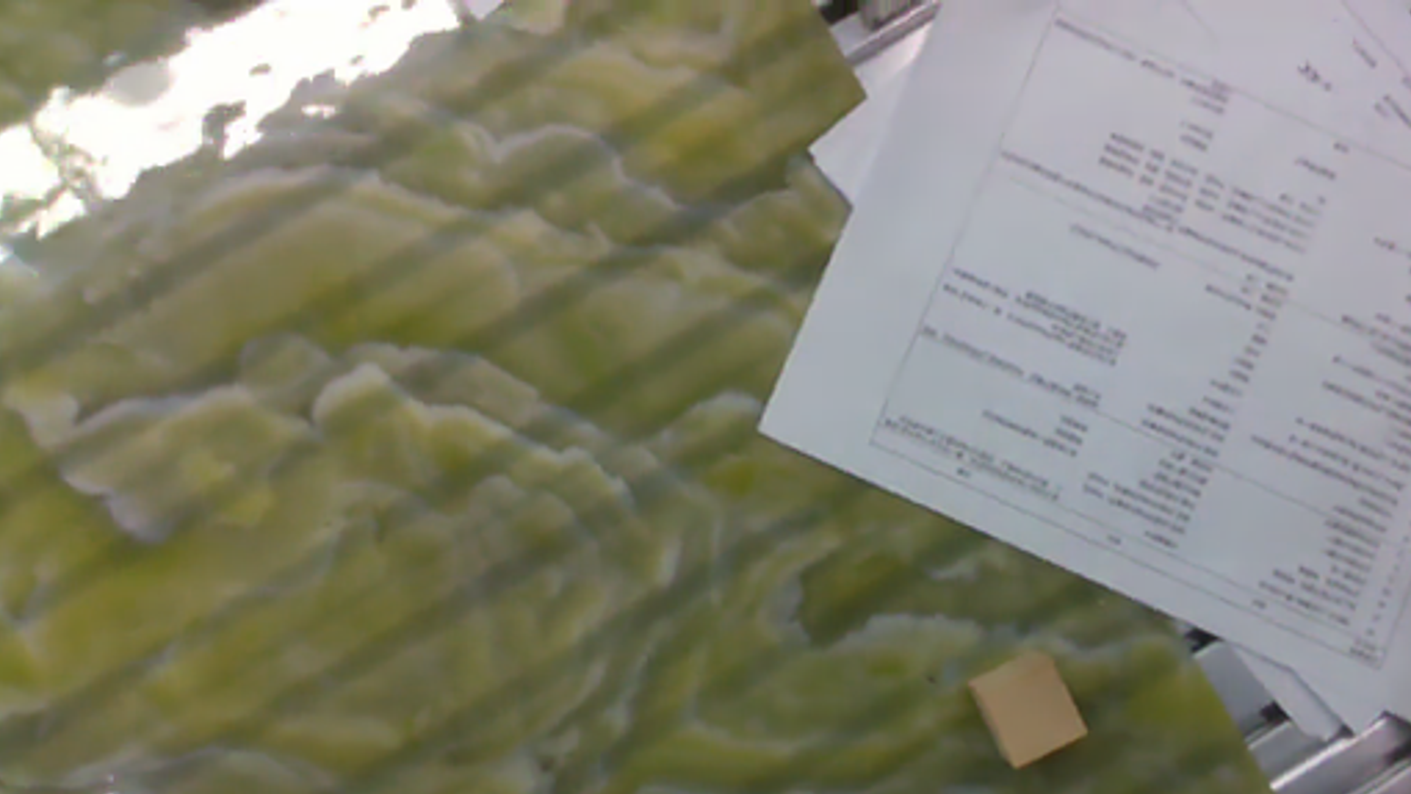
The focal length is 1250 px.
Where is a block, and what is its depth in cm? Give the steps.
Position in the image: (1027, 706)
Opposite edges: (1005, 663), (1050, 753)
Apparent span = √((1050 - 1005)² + (753 - 663)²) = 101 px
Actual span ≈ 3.7 cm
Depth = focal length × actual span / apparent span = 1250 × 3.7 / 101 = 45.8 cm
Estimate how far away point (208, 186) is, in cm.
46.8
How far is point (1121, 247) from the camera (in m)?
0.48
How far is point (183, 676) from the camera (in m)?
0.46
